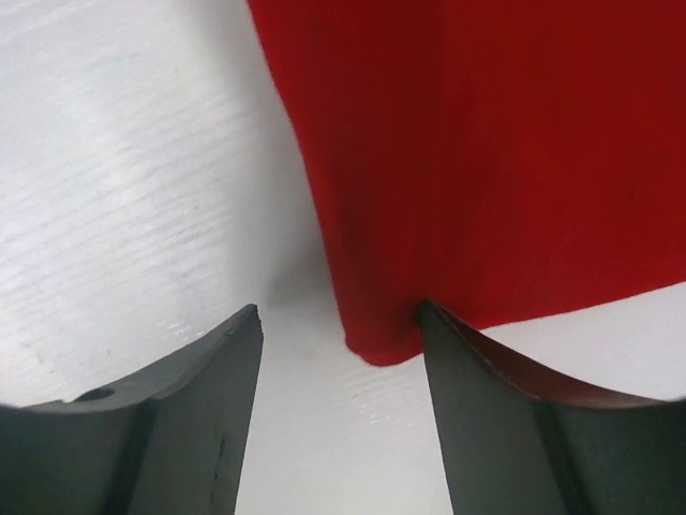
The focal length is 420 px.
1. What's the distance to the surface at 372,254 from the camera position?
144 mm
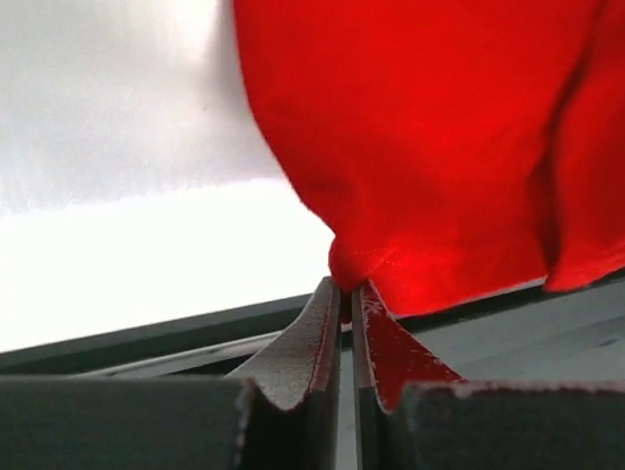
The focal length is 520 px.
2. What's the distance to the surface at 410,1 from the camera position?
151 mm
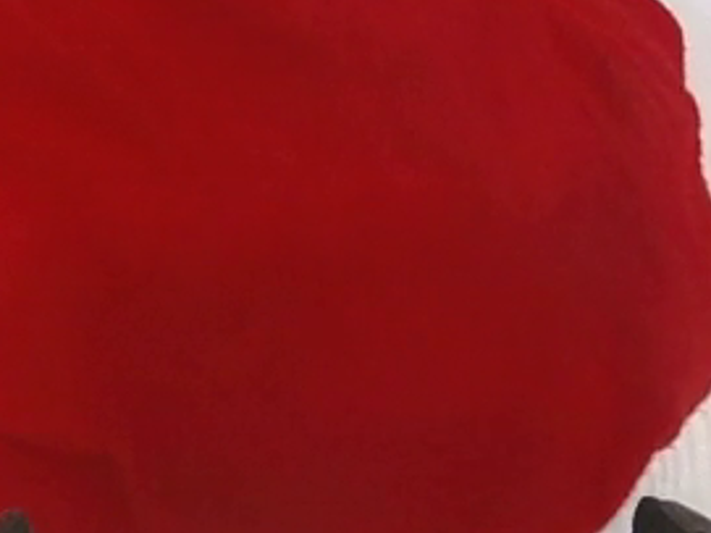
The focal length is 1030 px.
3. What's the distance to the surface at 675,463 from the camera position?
226 mm
